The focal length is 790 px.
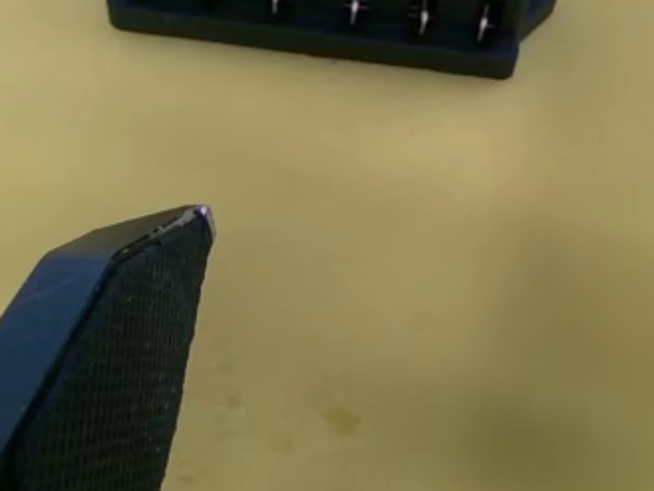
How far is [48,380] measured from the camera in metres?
0.065

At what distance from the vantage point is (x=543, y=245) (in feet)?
0.521

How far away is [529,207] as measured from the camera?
0.538 ft

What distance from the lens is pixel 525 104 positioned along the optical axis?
0.179 metres

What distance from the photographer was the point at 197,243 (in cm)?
10.2

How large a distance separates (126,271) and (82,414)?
0.049 feet

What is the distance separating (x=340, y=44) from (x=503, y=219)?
55 mm

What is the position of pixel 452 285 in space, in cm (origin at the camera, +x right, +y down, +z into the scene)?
(2.5, 0.8, 15.4)

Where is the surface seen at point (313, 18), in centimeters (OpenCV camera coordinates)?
(-0.3, -5.1, 17.6)

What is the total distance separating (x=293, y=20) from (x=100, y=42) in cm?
4.5

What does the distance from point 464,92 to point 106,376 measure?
12.8 cm

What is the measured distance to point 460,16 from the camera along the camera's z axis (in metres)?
0.171

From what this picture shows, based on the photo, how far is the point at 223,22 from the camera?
0.576 feet

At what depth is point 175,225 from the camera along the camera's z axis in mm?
95

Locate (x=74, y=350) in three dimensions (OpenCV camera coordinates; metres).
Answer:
(-0.021, 0.009, 0.068)

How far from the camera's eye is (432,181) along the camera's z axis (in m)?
0.168

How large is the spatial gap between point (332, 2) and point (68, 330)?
0.124 meters
